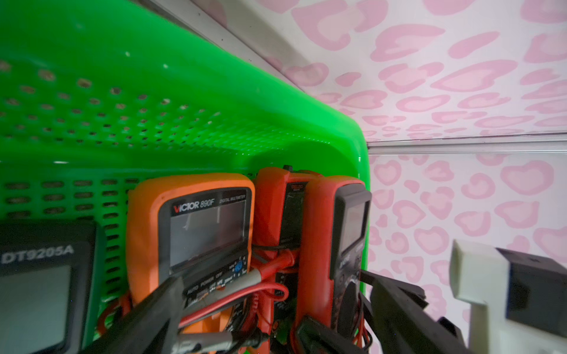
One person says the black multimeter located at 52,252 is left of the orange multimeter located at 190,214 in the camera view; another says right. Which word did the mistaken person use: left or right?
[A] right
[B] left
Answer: A
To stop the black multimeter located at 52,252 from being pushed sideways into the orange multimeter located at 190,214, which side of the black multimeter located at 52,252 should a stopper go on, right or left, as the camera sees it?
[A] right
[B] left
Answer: A
